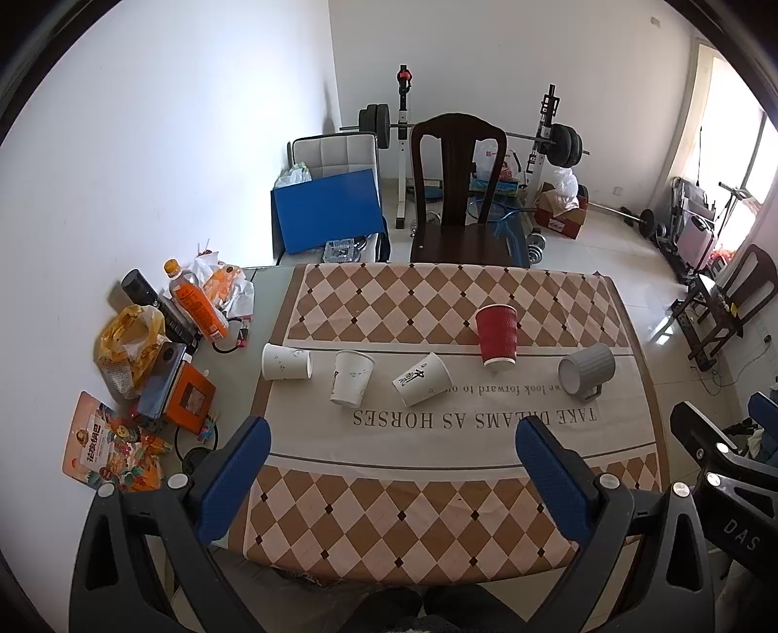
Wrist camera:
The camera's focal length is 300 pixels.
The maximum extent of the white cup at (428, 379) is roughly 9.0 centimeters.
The real-world width of the white cup at (428, 379) is close to 6.2 centimeters.
The red cup at (495, 322) sits 54.7 centimeters from the camera.
The longest measurement of the red cup at (495, 322) is around 12.6 centimeters.
